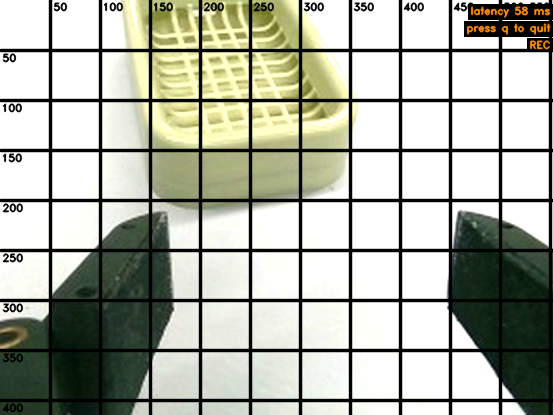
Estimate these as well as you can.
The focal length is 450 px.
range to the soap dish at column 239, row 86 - 21 cm
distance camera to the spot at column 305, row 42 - 21 cm
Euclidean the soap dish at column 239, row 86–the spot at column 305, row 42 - 4 cm
